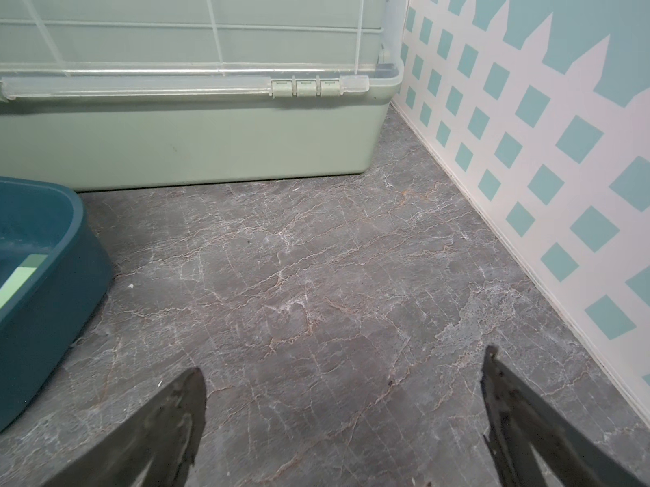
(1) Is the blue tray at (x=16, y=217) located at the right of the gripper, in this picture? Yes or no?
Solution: No
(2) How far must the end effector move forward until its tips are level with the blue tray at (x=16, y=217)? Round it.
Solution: 14 centimeters
